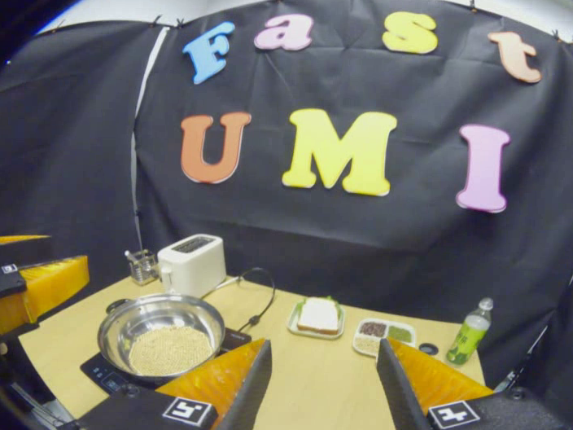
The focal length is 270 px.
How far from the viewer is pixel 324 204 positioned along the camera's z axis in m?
0.867

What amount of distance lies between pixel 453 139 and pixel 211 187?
88.1 centimetres

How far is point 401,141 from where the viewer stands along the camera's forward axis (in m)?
0.754

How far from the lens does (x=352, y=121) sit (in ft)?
2.653

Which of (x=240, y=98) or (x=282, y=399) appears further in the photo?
(x=240, y=98)

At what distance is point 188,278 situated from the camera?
0.704 metres

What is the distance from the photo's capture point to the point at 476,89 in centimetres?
61.3

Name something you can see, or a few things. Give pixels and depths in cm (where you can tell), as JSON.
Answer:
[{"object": "sandwich", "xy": [317, 318], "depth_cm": 63.1}, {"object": "green bottle", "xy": [472, 331], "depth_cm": 39.3}, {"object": "black induction cooktop", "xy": [108, 372]}, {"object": "white toaster", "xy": [192, 263], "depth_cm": 71.8}, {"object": "black cord", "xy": [255, 321]}, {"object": "steel pot", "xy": [159, 336], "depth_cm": 46.5}]

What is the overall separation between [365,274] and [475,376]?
52.6 centimetres

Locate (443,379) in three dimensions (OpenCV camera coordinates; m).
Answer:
(0.064, 0.078, 0.075)

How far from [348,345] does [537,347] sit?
826 millimetres

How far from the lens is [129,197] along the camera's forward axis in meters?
1.002

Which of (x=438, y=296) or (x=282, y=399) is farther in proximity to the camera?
(x=438, y=296)

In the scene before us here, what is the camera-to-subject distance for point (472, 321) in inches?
15.85

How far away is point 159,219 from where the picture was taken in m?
1.098

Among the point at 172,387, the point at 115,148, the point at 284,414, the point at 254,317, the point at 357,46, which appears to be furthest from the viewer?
the point at 115,148

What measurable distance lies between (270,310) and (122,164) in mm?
887

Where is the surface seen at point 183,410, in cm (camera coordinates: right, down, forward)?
(-3.9, 7.1, 5.9)
